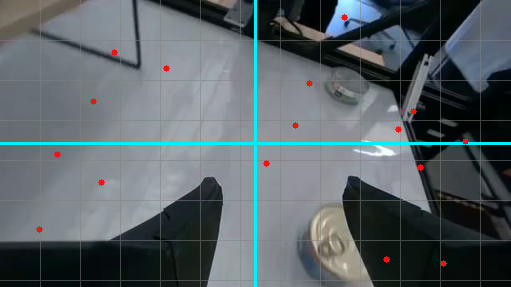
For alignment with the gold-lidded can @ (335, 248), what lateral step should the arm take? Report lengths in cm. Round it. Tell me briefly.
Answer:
Looks like 7 cm right.
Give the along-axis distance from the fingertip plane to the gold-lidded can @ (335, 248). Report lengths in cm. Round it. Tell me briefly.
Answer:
13 cm.
